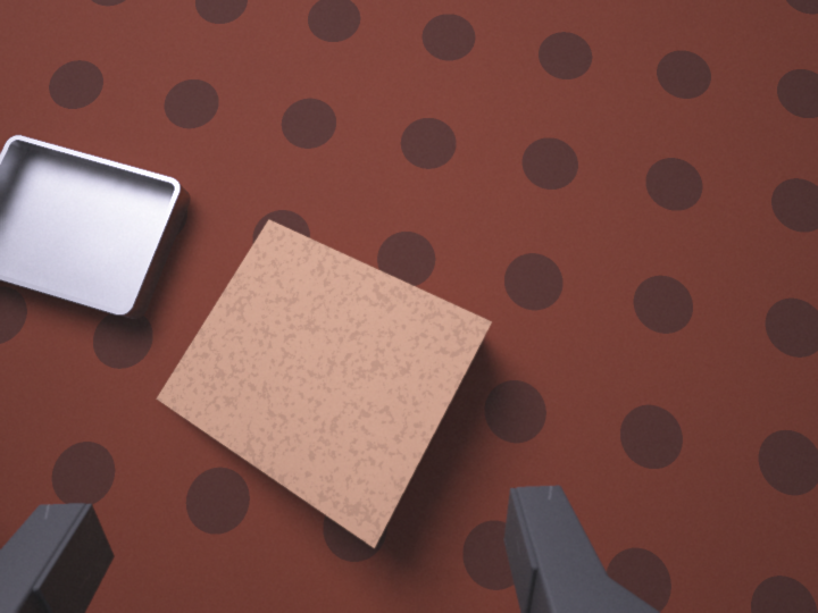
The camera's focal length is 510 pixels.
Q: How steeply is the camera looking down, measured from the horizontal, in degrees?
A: 79°
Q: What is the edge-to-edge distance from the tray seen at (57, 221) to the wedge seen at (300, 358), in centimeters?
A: 2cm
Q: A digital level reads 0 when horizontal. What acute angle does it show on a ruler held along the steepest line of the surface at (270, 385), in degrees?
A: 15°
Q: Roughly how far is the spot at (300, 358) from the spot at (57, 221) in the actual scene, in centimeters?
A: 11cm
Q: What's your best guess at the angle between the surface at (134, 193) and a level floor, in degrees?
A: 0°
